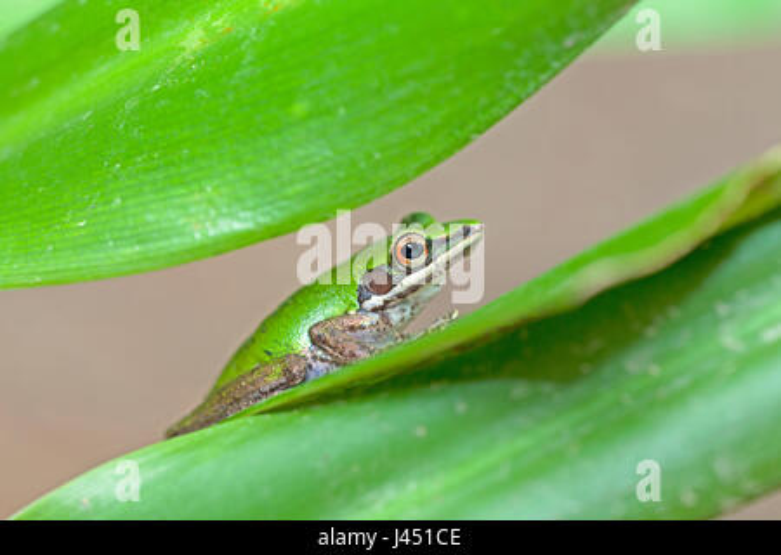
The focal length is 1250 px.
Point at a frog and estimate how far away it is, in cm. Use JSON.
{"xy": [342, 316], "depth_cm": 15.9}
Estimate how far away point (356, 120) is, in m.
0.098
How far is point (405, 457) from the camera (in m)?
0.095
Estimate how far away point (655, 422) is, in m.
0.091
